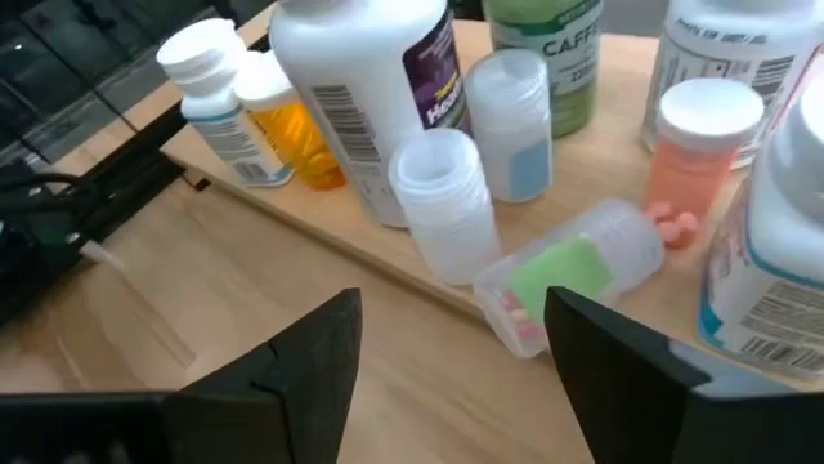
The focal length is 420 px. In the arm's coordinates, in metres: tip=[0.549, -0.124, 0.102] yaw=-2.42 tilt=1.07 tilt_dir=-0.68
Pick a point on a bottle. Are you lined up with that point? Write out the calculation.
Bottle: pixel (367, 56)
Spot straight below the gripper: (512, 411)
Error right in the picture ≈ -0.016 m
Error up in the picture ≈ 0.068 m
Picture right, in the arm's axes = (cos(yaw), sin(yaw)) = (cos(-2.42), sin(-2.42)) = (-0.751, -0.661)
Picture up, in the arm's axes = (-sin(yaw), cos(yaw)) = (0.661, -0.751)
Move = error right * picture right + error up * picture up = -0.016 * (-0.751, -0.661) + 0.068 * (0.661, -0.751) = (0.057, -0.040) m
Goal = tip + move = (0.549, -0.124) + (0.057, -0.040) = (0.606, -0.164) m
Length of the move = sqrt(0.057^2 + (-0.040)^2) = 0.070 m
Lined up (within 0.02 m)? 0.070 >= 0.02, so no
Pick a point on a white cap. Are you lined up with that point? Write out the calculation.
White cap: pixel (711, 111)
Spot straight below the gripper: (512, 411)
Error right in the picture ≈ 0.078 m
Error up in the picture ≈ 0.048 m
Picture right, in the arm's axes = (cos(yaw), sin(yaw)) = (cos(-2.42), sin(-2.42)) = (-0.751, -0.661)
Picture up, in the arm's axes = (-sin(yaw), cos(yaw)) = (0.661, -0.751)
Move = error right * picture right + error up * picture up = 0.078 * (-0.751, -0.661) + 0.048 * (0.661, -0.751) = (-0.027, -0.088) m
Goal = tip + move = (0.549, -0.124) + (-0.027, -0.088) = (0.522, -0.212) m
Length of the move = sqrt((-0.027)^2 + (-0.088)^2) = 0.092 m
Lined up (within 0.02 m)? 0.092 >= 0.02, so no
